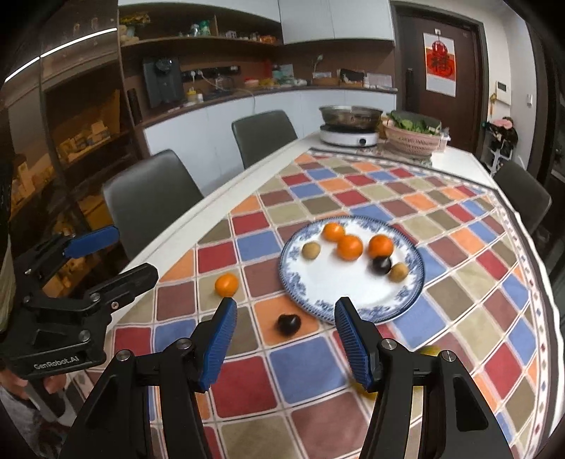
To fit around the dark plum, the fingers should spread 0.031 m.
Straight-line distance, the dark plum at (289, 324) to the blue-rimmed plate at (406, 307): 0.148 m.
